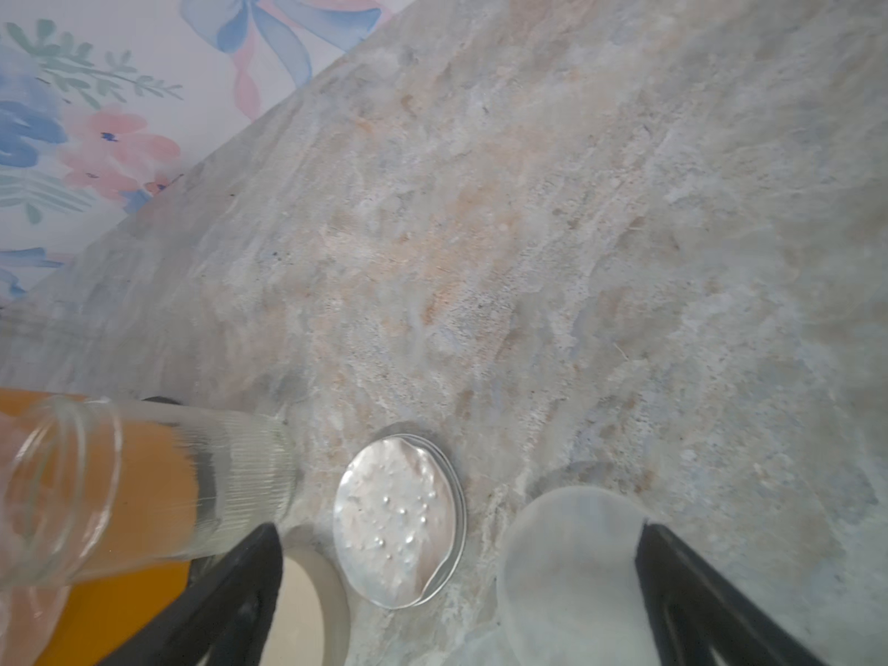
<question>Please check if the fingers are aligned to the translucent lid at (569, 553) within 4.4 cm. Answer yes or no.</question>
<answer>no</answer>
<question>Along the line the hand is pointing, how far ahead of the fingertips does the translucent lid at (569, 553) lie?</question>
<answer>5.3 cm</answer>
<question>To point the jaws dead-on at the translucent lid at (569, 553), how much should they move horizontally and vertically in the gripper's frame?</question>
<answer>4.7 cm right, then 8.0 cm down</answer>
